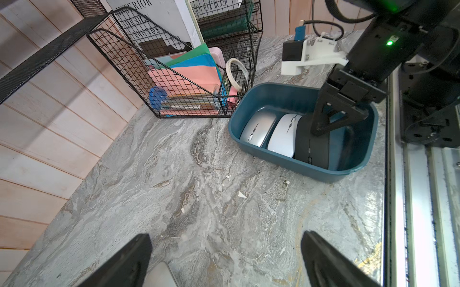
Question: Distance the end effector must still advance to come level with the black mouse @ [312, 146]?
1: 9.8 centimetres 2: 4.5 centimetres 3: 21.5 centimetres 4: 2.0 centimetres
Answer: 3: 21.5 centimetres

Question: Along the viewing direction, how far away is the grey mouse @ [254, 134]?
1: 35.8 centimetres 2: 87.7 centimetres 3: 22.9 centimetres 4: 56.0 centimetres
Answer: 1: 35.8 centimetres

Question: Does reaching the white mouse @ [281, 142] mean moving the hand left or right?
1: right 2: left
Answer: 1: right

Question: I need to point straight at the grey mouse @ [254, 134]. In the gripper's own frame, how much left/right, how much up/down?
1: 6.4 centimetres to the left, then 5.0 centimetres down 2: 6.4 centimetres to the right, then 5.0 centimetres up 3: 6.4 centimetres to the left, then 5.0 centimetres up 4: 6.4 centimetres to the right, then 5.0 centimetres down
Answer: 4: 6.4 centimetres to the right, then 5.0 centimetres down

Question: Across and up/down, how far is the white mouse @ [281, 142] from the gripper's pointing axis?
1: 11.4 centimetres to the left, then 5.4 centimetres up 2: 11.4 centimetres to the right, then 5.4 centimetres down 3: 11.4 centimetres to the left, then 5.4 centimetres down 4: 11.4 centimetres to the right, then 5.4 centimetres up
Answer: 2: 11.4 centimetres to the right, then 5.4 centimetres down

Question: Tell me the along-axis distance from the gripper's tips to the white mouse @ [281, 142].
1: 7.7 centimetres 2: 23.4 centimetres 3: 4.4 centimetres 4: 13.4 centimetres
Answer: 2: 23.4 centimetres

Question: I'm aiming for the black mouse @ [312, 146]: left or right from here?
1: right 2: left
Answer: 1: right

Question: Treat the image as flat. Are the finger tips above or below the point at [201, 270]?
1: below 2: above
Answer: 2: above

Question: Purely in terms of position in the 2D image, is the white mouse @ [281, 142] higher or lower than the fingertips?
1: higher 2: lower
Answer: 1: higher

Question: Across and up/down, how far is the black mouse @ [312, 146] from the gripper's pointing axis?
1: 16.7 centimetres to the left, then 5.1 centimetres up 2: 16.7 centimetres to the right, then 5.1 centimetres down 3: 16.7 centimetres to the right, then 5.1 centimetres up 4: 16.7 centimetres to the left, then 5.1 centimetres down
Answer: 2: 16.7 centimetres to the right, then 5.1 centimetres down

